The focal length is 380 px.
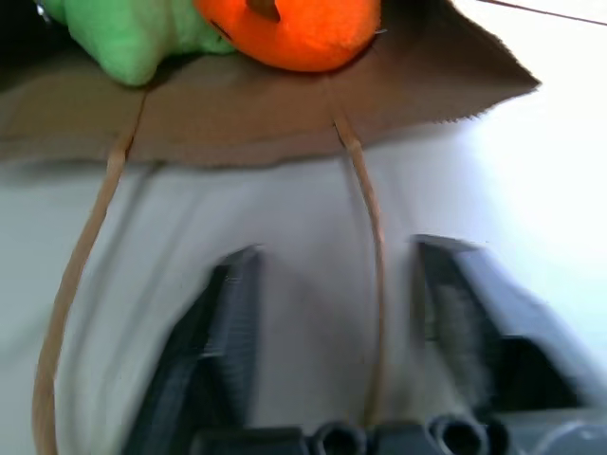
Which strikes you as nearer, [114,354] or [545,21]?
[114,354]

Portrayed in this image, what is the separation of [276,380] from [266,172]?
0.065m

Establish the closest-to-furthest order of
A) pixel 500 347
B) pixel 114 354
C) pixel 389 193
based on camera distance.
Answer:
pixel 500 347 < pixel 114 354 < pixel 389 193

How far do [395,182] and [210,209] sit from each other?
59 mm

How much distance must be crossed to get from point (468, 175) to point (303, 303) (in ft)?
0.228

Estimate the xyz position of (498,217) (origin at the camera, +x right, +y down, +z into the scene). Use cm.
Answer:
(6.1, -0.3, 11.4)

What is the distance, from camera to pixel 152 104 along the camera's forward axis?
0.137m

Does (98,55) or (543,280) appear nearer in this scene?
(543,280)

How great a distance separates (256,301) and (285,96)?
0.263 feet

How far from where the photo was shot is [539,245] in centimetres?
10.8

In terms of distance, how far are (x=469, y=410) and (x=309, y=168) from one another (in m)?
0.081

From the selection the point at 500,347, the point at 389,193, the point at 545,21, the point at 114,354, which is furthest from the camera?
the point at 545,21

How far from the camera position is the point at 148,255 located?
0.109 meters

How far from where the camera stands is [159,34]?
0.135 meters

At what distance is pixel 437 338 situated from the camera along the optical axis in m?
0.088

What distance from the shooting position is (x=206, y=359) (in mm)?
63

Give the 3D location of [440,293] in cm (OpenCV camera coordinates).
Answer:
(3.2, 1.5, 8.4)

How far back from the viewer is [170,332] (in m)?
0.070

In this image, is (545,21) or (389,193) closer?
(389,193)

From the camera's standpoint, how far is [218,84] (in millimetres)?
144

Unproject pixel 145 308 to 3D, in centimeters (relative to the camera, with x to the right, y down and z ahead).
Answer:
(-4.2, 2.2, 10.2)

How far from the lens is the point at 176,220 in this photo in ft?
0.377
